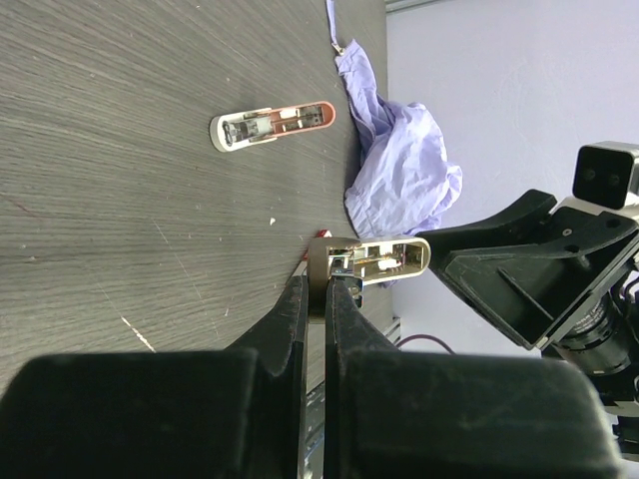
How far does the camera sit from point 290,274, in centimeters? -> The estimated depth of point 290,274 from the camera is 41.1 centimeters.
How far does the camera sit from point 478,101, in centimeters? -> The estimated depth of point 478,101 from the camera is 82.0 centimeters.
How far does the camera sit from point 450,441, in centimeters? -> The estimated depth of point 450,441 from the camera is 3.0 centimeters.
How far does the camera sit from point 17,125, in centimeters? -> The estimated depth of point 17,125 from the camera is 17.1 centimeters.
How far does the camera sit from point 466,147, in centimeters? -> The estimated depth of point 466,147 from the camera is 83.2 centimeters.
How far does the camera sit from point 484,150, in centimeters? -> The estimated depth of point 484,150 from the camera is 81.8 centimeters.
